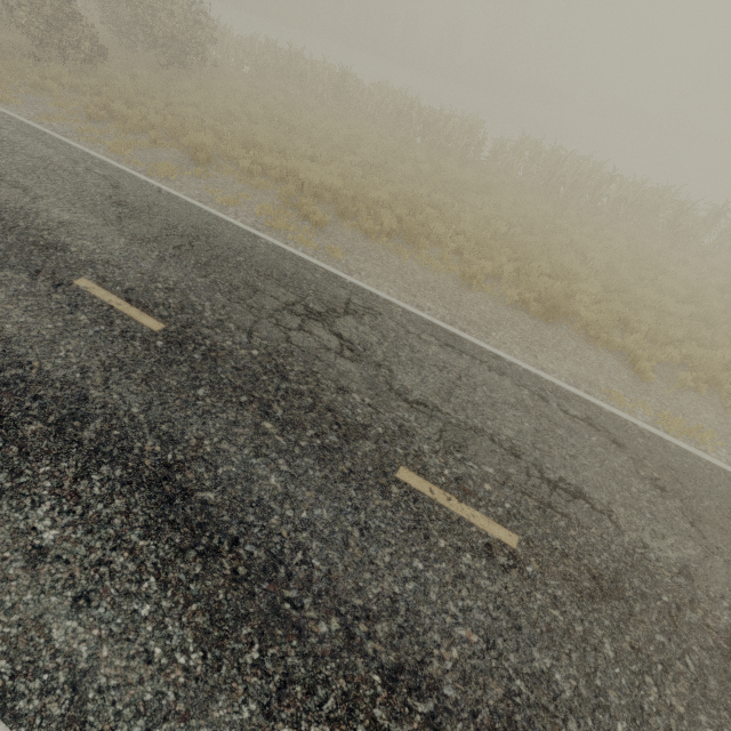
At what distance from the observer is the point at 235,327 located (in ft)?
19.4

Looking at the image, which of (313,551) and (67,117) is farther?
(67,117)

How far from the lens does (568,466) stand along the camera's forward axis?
17.8 ft

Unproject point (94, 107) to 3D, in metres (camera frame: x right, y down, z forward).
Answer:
(-8.64, -8.20, 11.64)

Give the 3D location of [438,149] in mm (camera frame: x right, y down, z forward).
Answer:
(3389, -10113, 17078)

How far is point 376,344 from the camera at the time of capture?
644 centimetres

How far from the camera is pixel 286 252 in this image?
8008 mm

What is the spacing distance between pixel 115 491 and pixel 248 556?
5.20 ft

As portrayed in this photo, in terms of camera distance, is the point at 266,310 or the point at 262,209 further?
the point at 262,209

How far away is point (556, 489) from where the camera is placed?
509 cm

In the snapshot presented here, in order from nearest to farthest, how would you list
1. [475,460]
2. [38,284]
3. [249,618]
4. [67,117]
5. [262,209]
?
[249,618]
[475,460]
[38,284]
[262,209]
[67,117]

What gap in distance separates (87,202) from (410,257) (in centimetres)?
718

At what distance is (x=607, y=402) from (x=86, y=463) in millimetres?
8287

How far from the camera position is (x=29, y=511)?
360 cm

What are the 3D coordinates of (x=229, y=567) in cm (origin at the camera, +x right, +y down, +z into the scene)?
(-135, 200, 362)

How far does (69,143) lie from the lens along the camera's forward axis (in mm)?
9414

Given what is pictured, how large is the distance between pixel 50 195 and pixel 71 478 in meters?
6.65

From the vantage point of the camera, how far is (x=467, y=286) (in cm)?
911

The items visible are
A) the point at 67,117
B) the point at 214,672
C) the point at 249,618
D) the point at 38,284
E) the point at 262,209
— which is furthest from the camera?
the point at 67,117

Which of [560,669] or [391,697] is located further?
[560,669]

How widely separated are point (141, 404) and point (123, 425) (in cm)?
33
